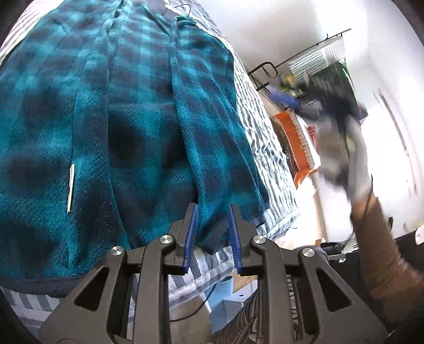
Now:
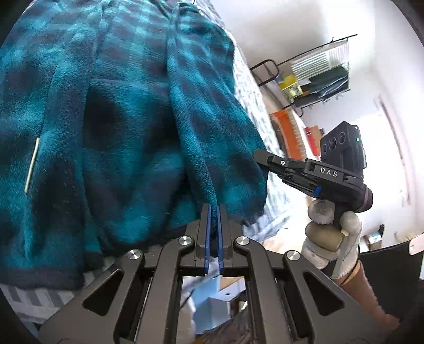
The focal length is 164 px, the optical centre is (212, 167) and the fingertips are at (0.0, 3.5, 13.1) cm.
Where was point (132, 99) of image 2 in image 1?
[148, 121]
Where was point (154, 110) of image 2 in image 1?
[167, 130]
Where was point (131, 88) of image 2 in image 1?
[146, 112]
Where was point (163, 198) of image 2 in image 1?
[181, 207]
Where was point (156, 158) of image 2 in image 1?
[172, 173]
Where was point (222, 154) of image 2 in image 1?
[225, 165]
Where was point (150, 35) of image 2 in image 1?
[154, 55]
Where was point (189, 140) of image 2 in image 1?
[192, 155]
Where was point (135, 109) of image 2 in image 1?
[152, 130]
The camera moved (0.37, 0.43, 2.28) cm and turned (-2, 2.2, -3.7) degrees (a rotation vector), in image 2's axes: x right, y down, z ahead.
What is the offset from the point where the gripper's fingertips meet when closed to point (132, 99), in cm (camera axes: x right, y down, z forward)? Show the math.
Match in image 1: (148, 121)
Lens distortion: too large to triangulate
Depth ≈ 11.4 cm
Right of the camera ≈ -6.5 cm
Down from the camera ≈ -5.5 cm
From the fingertips = (right, down, depth) − fingertips = (-6.5, -5.5, 11.4) − (0.0, 3.5, 13.1) = (-6.5, -9.0, -1.7) cm
Between the fingers? no
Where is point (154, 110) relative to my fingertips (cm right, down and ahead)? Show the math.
Match in image 1: (167, 130)
Lens distortion: too large to triangulate
Depth ≈ 13.1 cm
Right of the camera ≈ -5.1 cm
Down from the camera ≈ -4.9 cm
From the fingertips = (right, down, depth) − fingertips = (-5.1, -4.9, 13.1) − (0.0, 3.5, 13.1) = (-5.1, -8.4, 0.0) cm
Between the fingers? no
